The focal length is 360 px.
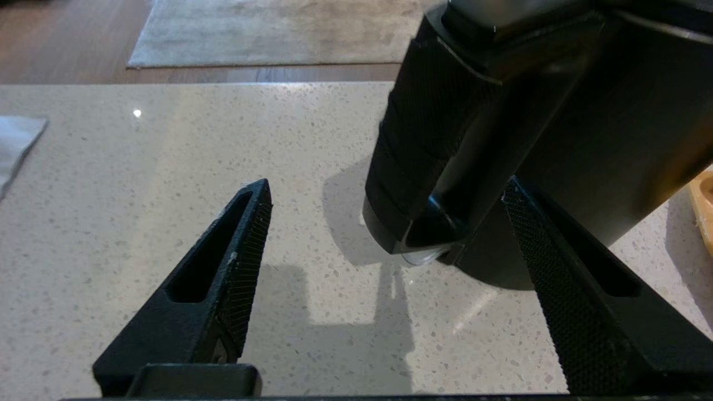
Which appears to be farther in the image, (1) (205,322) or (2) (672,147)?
(2) (672,147)

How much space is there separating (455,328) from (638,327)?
176 millimetres

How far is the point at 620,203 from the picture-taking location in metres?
0.166

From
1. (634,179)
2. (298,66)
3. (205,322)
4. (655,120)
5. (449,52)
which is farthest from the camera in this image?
(298,66)

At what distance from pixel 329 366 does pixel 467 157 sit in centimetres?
14.7

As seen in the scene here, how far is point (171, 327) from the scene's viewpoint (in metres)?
0.071

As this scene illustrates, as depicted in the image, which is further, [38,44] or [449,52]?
[38,44]

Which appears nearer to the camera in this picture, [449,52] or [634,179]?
[449,52]

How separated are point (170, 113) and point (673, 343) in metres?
0.360

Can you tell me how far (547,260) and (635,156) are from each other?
0.258 feet

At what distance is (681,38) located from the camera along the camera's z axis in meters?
0.105

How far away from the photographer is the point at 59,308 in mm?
233

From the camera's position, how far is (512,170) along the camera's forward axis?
16.5cm

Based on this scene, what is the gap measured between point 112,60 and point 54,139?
165.5 centimetres

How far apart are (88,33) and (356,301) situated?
2.115m

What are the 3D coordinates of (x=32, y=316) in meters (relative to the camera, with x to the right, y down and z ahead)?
(-0.208, 0.071, 0.230)

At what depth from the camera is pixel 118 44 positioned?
5.463 ft

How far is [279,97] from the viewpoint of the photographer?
0.342 meters

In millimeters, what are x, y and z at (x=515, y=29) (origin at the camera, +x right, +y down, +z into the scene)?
(42, -47, 97)

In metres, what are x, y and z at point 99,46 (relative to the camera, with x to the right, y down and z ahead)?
(-1.188, -0.727, 1.652)

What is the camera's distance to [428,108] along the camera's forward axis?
4.45 inches

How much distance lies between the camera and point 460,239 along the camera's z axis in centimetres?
21.3

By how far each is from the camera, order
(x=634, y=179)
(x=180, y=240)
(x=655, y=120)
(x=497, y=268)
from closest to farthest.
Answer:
(x=655, y=120) < (x=634, y=179) < (x=497, y=268) < (x=180, y=240)
